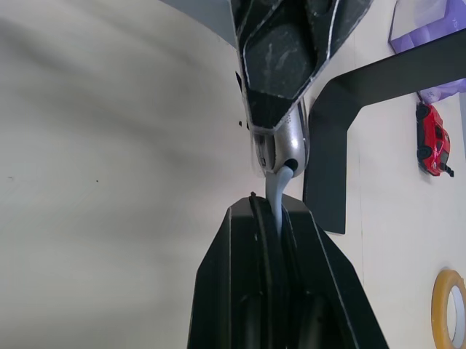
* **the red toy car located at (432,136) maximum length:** 96 millimeters
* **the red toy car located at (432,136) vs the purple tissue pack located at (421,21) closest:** the purple tissue pack
